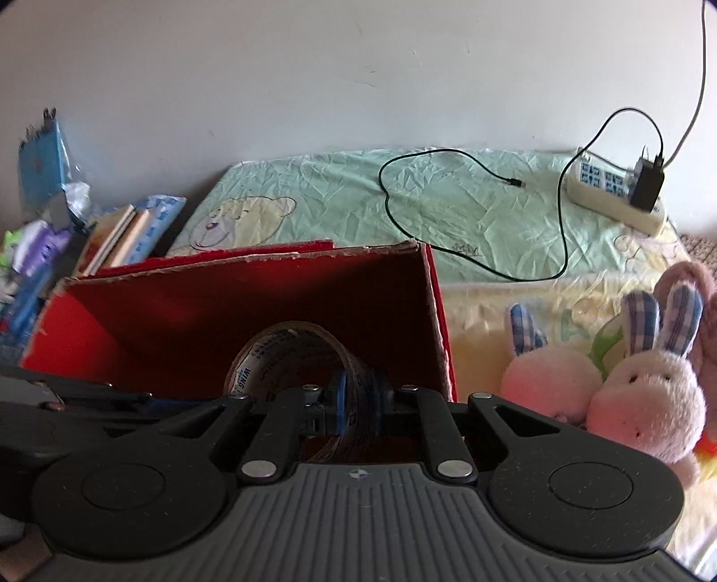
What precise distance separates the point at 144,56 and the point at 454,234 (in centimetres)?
61.2

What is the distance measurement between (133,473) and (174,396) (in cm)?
25.6

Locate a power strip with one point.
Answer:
[614,193]

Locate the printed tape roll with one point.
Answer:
(291, 340)

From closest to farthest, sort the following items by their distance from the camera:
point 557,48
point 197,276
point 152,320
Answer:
point 197,276, point 152,320, point 557,48

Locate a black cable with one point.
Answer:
(447,150)

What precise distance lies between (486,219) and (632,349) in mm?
260

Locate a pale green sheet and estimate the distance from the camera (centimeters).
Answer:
(314, 202), 44.6 centimeters

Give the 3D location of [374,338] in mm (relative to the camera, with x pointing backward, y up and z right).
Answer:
(-240, -36, 10)

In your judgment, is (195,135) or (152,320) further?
(195,135)

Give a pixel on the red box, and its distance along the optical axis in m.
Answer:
(224, 305), 0.215 m

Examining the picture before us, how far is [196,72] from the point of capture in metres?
0.433

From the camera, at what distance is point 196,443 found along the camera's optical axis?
6.1 cm

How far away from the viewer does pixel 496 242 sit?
359 millimetres

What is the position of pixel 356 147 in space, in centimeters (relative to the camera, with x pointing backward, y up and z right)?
(-53.6, 24.2, -0.9)

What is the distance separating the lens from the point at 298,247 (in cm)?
18.7

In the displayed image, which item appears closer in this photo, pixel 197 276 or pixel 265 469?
pixel 265 469

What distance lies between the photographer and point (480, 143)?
507mm

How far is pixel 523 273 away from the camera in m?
0.324

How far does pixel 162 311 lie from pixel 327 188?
0.312 meters

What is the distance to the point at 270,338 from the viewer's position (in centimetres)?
14.5

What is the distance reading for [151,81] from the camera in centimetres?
43.4
